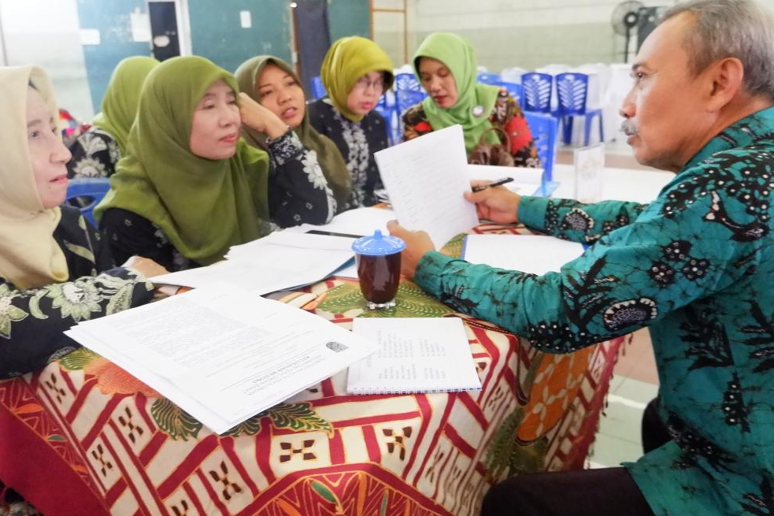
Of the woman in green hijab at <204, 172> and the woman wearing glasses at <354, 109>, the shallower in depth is the woman in green hijab.
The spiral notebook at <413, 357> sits 3 ft from the camera.
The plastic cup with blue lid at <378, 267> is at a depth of 3 ft.
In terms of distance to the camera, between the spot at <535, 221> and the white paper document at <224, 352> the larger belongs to the spot at <535, 221>.
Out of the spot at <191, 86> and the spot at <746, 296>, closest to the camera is the spot at <746, 296>.
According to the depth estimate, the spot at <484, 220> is 5 ft from the camera.
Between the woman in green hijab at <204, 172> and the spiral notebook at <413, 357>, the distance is 3 ft.
